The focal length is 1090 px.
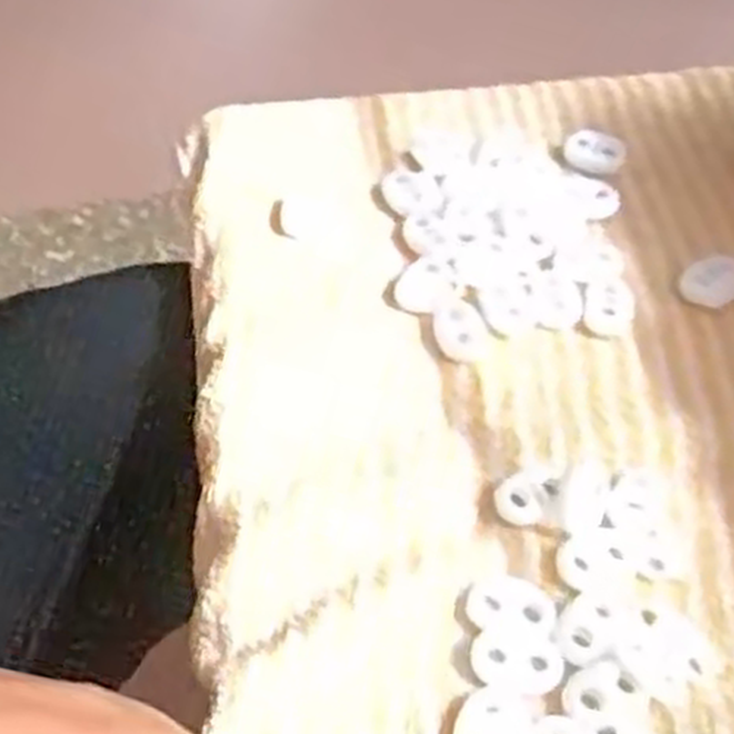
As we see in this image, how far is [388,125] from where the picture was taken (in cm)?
41.1

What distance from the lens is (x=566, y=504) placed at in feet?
0.98

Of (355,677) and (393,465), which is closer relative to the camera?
(355,677)

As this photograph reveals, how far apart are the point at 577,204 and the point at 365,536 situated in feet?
0.48

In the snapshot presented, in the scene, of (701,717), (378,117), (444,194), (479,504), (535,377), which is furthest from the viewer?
(378,117)

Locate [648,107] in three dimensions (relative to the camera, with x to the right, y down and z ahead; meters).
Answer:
(0.105, -0.097, 0.417)

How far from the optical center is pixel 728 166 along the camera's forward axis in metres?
0.39

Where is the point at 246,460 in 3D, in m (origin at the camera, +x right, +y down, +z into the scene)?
(-0.035, 0.027, 0.316)

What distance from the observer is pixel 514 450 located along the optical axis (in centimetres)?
31.2

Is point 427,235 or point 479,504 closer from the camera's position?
point 479,504

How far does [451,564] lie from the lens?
0.956ft

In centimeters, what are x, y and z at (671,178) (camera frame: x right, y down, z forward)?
(10.7, -6.7, 39.2)

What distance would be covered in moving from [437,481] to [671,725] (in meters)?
0.09

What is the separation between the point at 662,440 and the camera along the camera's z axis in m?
0.32

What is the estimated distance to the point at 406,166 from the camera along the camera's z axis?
39.3 centimetres

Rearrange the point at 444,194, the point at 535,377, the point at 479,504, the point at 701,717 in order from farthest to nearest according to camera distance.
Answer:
the point at 444,194
the point at 535,377
the point at 479,504
the point at 701,717

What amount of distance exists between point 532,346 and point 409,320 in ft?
0.13

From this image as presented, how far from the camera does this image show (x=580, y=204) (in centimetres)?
37.7

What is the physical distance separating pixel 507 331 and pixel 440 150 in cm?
8.6

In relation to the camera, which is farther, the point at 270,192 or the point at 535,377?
the point at 270,192

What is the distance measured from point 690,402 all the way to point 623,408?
0.070 ft

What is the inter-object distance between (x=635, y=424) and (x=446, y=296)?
0.07m

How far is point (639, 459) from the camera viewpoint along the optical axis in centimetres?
31.2
